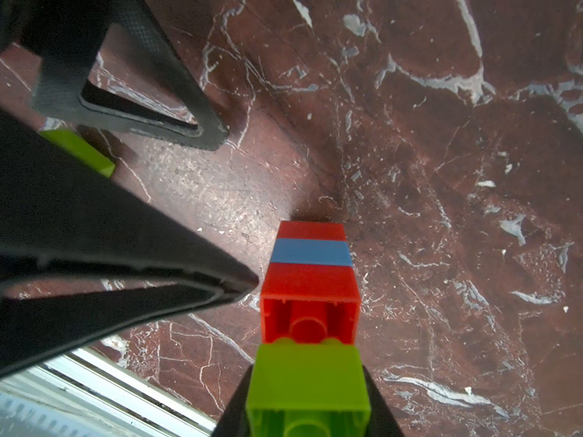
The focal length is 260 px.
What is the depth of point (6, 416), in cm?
26.3
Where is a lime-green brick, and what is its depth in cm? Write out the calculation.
Location: (307, 396)
Edges: (246, 402), (369, 402)
Apparent size = 369 - 246 = 123 px
Physical size ≈ 3.2 cm
Distance from the camera = focal length · physical size / apparent size = 260 · 3.2 / 123 = 6.8 cm
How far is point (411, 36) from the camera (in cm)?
13.8
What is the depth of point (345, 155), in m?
0.162
